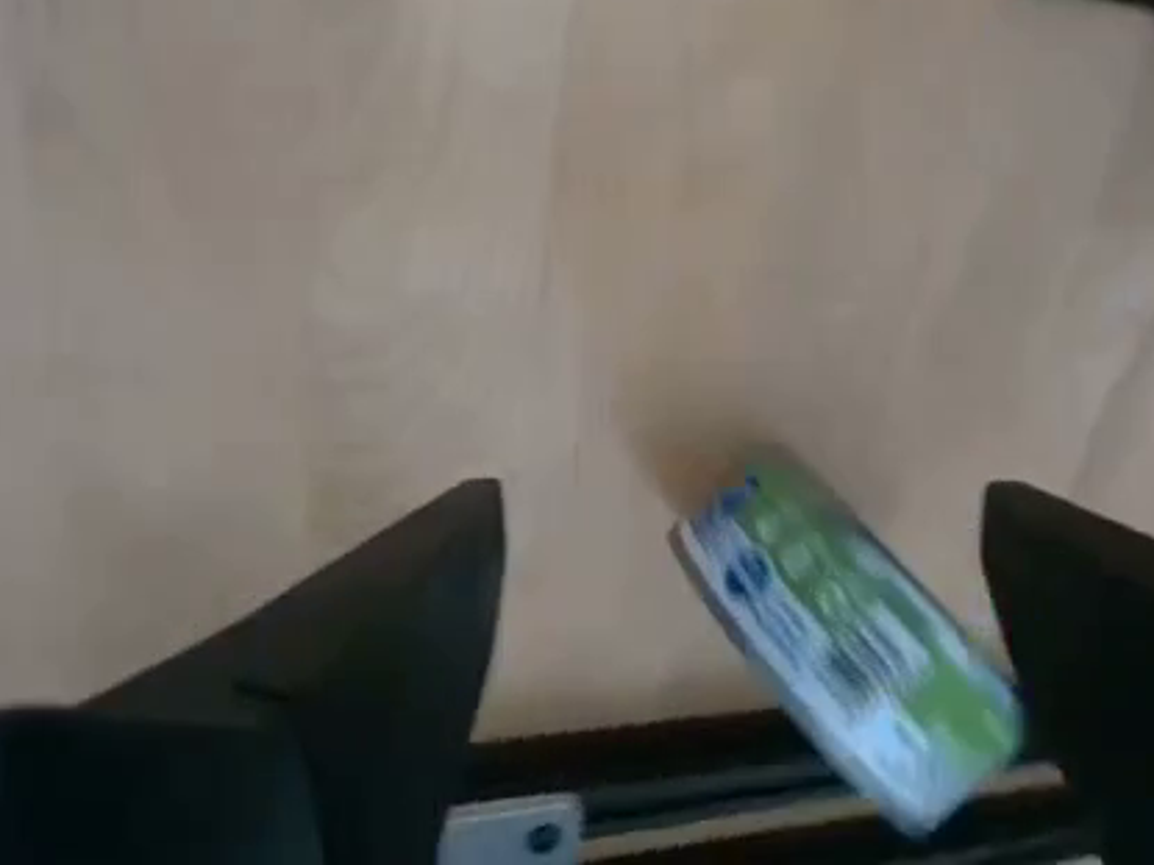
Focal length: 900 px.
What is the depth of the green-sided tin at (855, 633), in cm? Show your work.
Real size ≈ 3.5 cm
Endpoints: (782, 699), (915, 580)
Size in the image = √((915 − 782)² + (699 − 580)²) = 178 px
Distance from the camera = focal length × real size ÷ size in the image = 900 × 3.5 ÷ 178 = 17.7 cm
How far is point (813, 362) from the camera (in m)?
0.227
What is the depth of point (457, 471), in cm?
20.9
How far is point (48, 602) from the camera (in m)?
0.193
